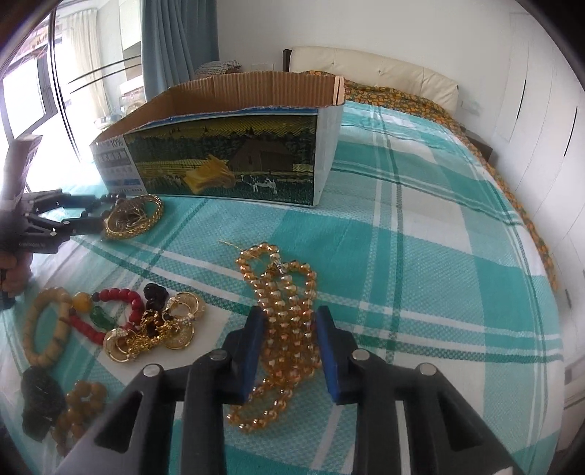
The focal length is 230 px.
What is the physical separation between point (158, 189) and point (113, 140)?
0.079 metres

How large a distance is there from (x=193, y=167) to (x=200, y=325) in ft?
0.440

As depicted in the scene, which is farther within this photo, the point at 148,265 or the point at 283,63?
the point at 283,63

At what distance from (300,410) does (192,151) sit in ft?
0.651

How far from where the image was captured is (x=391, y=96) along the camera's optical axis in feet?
4.684

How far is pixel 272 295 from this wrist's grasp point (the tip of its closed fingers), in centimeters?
1.5

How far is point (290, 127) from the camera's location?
0.136 meters

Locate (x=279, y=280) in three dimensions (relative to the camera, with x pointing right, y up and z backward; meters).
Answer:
(-0.006, -0.018, -0.142)

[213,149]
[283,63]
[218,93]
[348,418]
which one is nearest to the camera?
[348,418]

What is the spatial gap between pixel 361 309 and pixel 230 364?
8.8cm

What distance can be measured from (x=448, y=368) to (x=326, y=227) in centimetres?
13.6

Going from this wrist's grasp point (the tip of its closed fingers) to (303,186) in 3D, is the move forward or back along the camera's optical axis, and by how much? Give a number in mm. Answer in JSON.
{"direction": "forward", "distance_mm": 45}

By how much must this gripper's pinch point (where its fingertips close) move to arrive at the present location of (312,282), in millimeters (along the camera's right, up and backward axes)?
(14, 18, -10)

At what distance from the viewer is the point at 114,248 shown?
0.540ft

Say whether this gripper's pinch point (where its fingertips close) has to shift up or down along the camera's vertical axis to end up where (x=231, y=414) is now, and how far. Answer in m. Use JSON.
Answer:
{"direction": "down", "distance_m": 0.046}

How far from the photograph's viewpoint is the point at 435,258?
0.498 feet

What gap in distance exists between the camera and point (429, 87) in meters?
1.332

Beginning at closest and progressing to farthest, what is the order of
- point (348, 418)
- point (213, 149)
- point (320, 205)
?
point (348, 418), point (213, 149), point (320, 205)

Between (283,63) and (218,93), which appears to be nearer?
(218,93)

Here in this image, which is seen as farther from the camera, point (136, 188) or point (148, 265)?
point (136, 188)

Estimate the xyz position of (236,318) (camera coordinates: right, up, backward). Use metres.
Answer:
(-0.031, -0.039, -0.127)

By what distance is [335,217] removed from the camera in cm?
18.1

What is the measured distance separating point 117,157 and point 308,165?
0.670 feet

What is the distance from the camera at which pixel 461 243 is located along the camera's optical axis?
0.528ft

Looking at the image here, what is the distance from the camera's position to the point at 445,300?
0.128 m

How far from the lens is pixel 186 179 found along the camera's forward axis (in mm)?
188

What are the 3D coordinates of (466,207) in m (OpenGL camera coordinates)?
(0.204, 0.052, -0.194)
